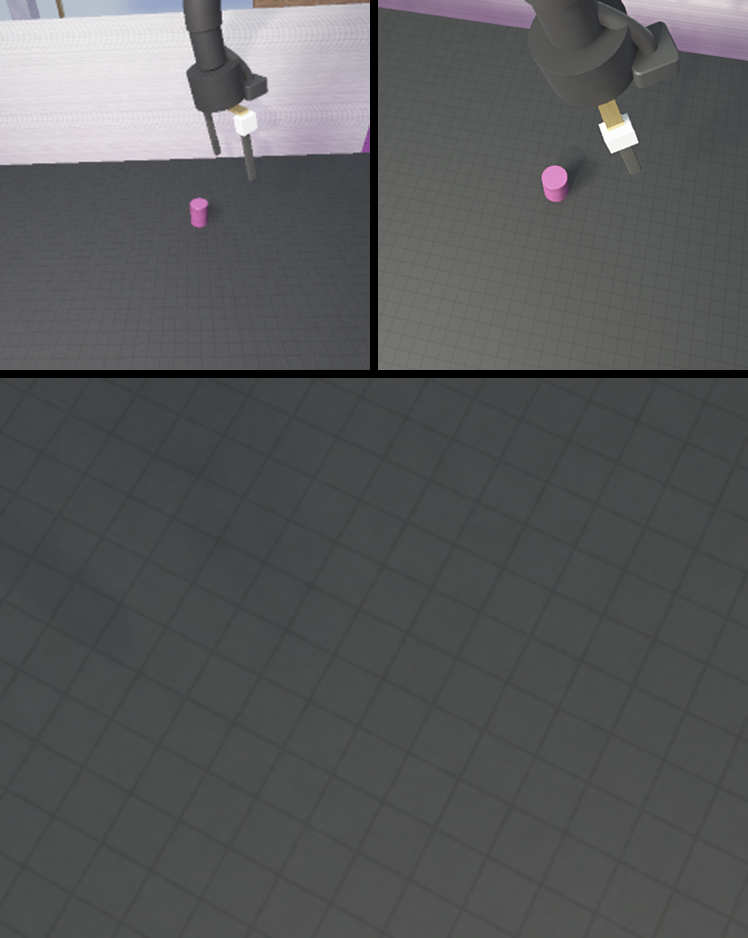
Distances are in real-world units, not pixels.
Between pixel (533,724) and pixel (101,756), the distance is 12.2 cm.
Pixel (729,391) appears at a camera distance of 26.2 cm.
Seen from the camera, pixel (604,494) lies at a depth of 24.6 cm.
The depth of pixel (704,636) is 23.6 cm.
